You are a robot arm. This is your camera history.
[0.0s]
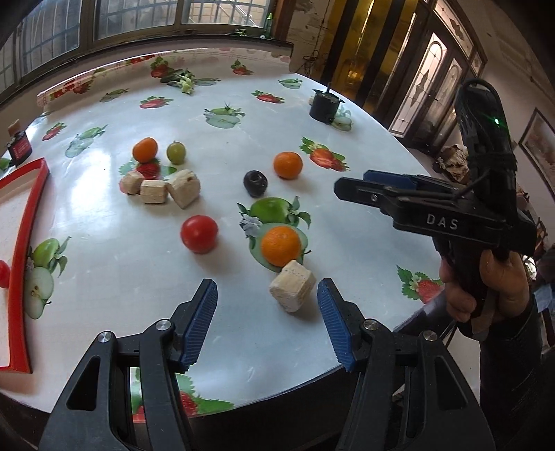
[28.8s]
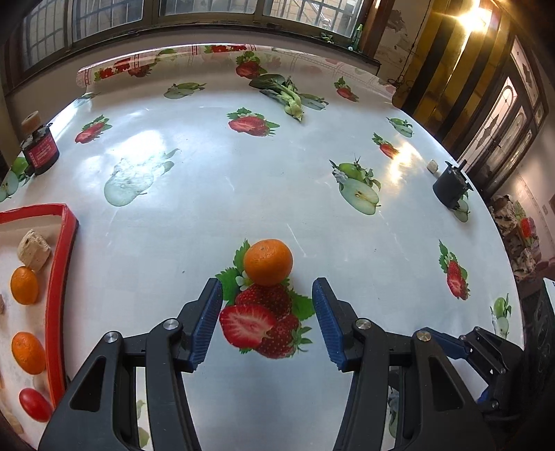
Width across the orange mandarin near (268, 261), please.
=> Approximately 3.5 centimeters.
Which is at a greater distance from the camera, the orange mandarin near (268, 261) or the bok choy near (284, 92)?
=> The bok choy.
